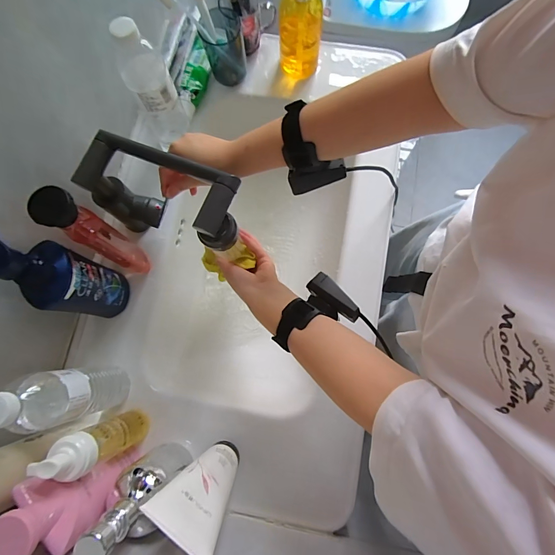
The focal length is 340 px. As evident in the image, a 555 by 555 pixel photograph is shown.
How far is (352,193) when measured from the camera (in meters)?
0.551

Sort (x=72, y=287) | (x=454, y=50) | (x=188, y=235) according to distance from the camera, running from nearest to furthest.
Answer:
(x=454, y=50)
(x=72, y=287)
(x=188, y=235)

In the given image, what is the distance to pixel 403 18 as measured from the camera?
1.031 m

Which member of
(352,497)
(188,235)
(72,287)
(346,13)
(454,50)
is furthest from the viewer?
(346,13)

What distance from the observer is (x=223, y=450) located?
0.461 m

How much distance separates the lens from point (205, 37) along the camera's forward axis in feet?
1.763

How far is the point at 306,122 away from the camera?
351mm

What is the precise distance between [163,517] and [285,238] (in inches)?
19.72

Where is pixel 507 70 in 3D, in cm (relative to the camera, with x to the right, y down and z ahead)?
(16.2, -14.6, 23.9)

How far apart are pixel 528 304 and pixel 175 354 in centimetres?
51.1

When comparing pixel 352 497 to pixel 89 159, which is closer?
pixel 89 159

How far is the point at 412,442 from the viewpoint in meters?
0.253

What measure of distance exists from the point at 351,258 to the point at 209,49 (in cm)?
42.4

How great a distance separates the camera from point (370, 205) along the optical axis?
1.823ft

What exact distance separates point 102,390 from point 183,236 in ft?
0.904

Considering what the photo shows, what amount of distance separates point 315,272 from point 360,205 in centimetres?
15.2

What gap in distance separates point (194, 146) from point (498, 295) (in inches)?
13.90

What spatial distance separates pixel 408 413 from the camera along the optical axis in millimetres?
269

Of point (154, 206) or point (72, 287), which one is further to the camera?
point (154, 206)

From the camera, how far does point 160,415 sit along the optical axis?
52.0 centimetres

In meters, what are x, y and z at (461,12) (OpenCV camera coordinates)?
(0.559, -0.806, 1.030)

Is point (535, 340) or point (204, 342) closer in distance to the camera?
point (535, 340)

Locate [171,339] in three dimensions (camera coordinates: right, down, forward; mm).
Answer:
(-186, 110, 596)
